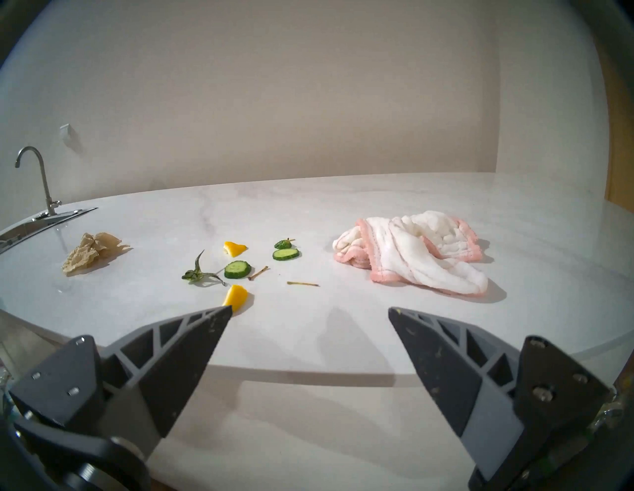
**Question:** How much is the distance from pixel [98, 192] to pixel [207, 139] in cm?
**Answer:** About 72.3 cm

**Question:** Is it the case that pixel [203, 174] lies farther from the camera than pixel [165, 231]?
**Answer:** Yes

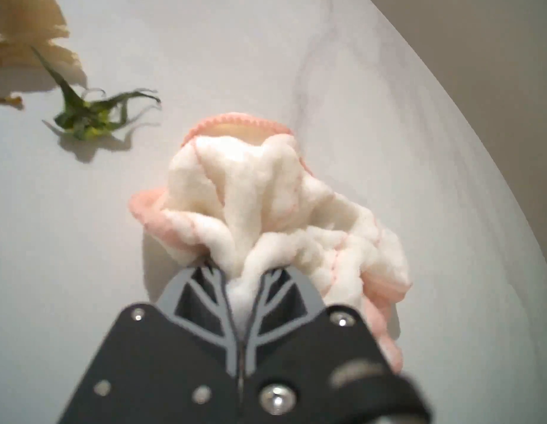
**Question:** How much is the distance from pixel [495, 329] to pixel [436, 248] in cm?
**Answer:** About 11.8 cm

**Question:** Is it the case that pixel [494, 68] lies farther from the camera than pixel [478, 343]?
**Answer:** Yes

